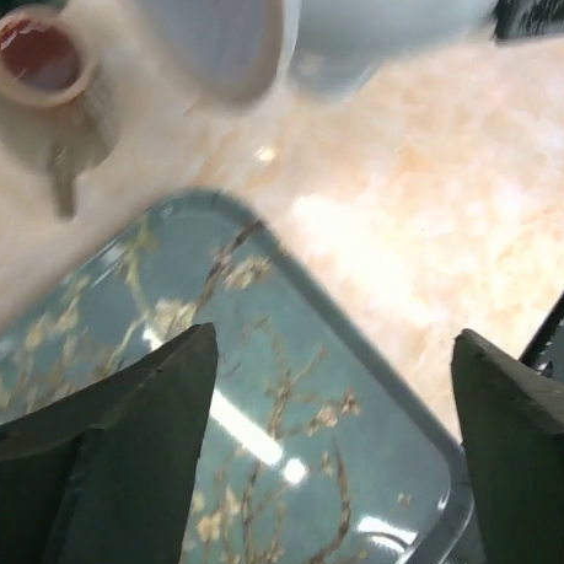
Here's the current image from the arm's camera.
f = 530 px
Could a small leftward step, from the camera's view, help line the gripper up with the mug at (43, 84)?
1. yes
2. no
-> 1
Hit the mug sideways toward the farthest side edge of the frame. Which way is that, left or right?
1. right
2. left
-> 1
